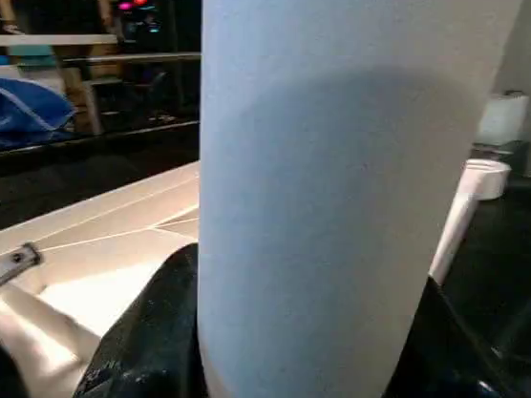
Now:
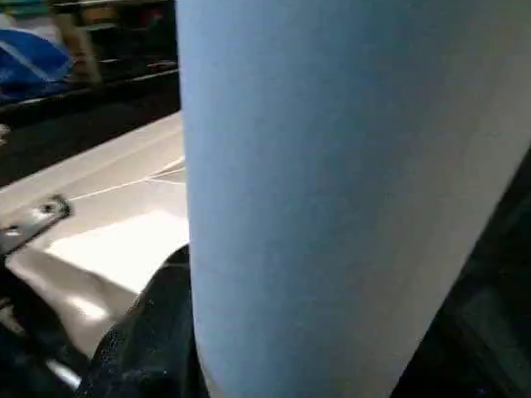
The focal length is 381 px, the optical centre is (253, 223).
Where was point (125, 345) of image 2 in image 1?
on the gripper
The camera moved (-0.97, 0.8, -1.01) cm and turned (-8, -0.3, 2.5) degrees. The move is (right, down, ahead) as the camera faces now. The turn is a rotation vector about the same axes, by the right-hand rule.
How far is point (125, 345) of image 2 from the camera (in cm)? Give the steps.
Match in image 1: it moves with the camera, so can't triangulate
Depth by eye ≈ 6.3 cm
